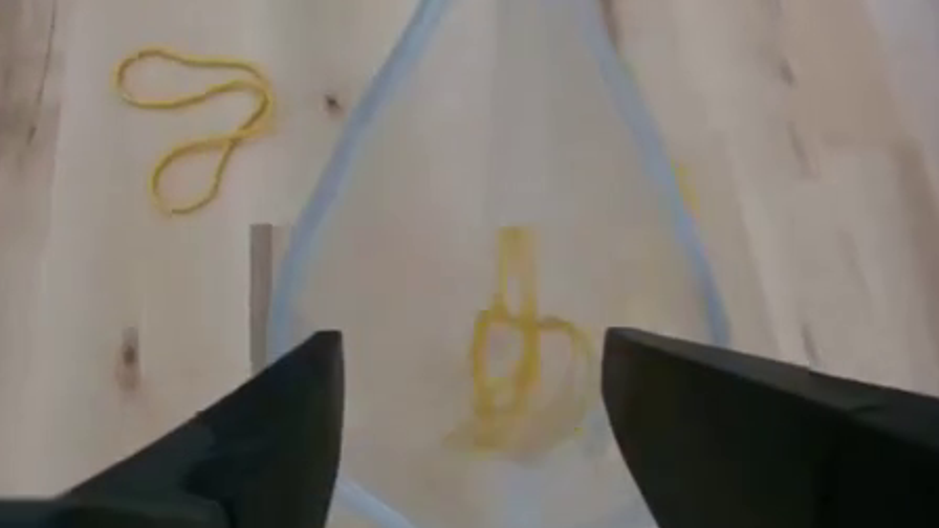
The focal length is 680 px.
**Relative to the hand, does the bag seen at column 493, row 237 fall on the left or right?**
Right.

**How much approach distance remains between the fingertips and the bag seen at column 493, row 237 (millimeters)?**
182 millimetres.

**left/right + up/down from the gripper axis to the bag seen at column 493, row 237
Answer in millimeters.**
Right 25 millimetres, down 49 millimetres.

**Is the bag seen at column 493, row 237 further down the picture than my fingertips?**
No.

